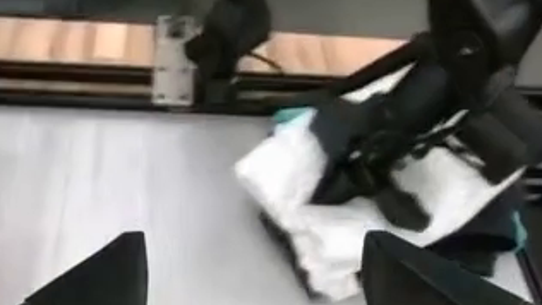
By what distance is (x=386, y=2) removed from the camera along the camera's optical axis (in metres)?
2.66

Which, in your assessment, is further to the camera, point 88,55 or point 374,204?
point 88,55

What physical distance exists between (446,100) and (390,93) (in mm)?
52

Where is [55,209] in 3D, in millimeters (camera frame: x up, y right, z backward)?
(-68, -254, -629)

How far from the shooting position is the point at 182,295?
1.948ft

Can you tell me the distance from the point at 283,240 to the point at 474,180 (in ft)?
0.71

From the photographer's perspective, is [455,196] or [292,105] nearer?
[455,196]

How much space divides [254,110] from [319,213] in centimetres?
24.2

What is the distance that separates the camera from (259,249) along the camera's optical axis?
652mm

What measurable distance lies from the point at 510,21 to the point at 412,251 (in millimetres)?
439

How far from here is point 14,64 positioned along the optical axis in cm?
75.4

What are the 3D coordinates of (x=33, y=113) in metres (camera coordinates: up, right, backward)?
(0.052, -0.320, -0.717)

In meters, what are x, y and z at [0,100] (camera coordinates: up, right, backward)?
(0.071, -0.365, -0.713)

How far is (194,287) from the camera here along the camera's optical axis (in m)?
0.60

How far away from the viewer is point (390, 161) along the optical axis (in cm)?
54.7

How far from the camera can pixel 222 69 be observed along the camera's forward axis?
70.4cm

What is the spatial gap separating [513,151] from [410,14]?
2246 millimetres

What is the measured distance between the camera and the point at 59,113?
0.73 metres

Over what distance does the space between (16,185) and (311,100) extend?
0.41m

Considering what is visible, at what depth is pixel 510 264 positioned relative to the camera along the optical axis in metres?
0.70
